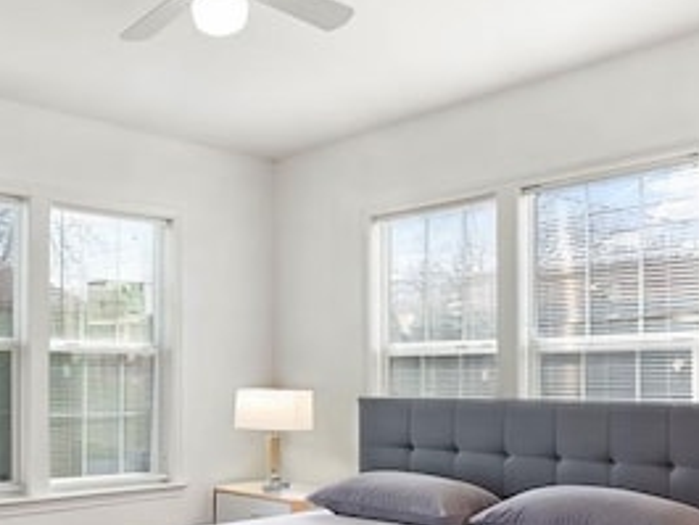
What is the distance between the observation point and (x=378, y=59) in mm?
3953

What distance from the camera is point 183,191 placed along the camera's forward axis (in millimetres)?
4989

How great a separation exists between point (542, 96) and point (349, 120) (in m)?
0.99

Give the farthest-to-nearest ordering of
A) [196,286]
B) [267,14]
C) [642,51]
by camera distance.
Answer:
[196,286] > [642,51] > [267,14]

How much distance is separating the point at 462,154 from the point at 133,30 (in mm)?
2200

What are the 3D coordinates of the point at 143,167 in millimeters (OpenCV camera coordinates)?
(-1203, -554, 4785)

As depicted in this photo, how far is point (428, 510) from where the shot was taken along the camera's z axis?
3498 mm

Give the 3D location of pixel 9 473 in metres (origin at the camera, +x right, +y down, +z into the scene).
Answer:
(-1.78, 1.10, 4.00)

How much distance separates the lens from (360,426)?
458 centimetres

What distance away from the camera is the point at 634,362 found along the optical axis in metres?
4.00

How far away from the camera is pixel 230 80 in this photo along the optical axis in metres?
4.08

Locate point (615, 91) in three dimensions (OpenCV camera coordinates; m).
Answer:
(1.12, -0.72, 4.13)

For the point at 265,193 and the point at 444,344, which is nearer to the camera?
the point at 444,344

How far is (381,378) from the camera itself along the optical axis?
4.83 metres

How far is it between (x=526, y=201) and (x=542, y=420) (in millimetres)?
1106

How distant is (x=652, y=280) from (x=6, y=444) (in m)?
3.18

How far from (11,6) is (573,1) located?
2.13 metres

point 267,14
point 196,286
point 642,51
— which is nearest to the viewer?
point 267,14

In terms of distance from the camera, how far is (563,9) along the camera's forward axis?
359 centimetres

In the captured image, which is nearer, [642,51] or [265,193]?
[642,51]

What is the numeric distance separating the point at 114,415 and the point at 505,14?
2813 millimetres

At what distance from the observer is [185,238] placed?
16.3 ft
